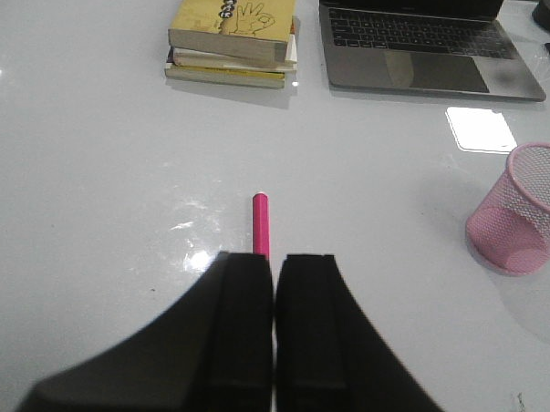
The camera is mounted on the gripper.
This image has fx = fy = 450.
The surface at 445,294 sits 42.0 cm from the camera.
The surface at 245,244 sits 43.0 cm from the camera.
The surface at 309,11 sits 71.0 cm from the camera.
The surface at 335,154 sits 51.7 cm from the camera.
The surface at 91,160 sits 47.3 cm from the camera.
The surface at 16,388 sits 33.6 cm from the camera.
